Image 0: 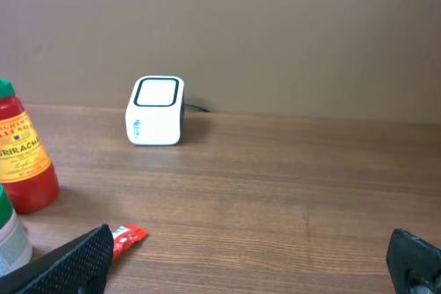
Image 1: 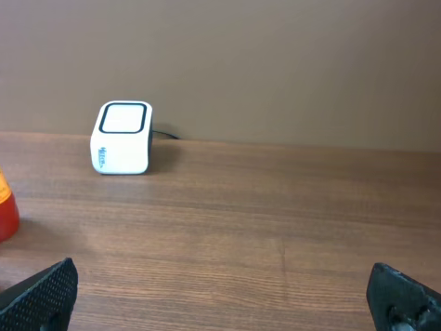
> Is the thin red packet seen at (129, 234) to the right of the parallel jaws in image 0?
no
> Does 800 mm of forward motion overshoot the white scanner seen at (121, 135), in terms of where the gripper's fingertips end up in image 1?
yes
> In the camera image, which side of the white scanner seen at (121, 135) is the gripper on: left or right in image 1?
right
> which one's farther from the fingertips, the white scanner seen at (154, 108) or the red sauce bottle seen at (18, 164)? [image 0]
white scanner
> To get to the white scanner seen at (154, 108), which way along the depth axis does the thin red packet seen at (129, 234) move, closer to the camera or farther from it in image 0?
farther
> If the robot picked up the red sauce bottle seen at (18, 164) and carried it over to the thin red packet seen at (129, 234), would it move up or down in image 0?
down
